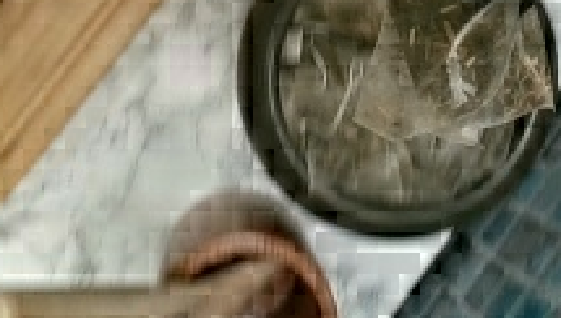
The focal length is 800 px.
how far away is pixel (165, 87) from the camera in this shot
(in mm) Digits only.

514

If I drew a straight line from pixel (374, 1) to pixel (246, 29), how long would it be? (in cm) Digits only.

6.3

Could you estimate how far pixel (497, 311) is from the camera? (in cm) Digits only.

44.5

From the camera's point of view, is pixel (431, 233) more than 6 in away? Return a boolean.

true

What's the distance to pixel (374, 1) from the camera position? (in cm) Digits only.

37.9

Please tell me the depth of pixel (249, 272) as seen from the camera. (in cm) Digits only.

41.7

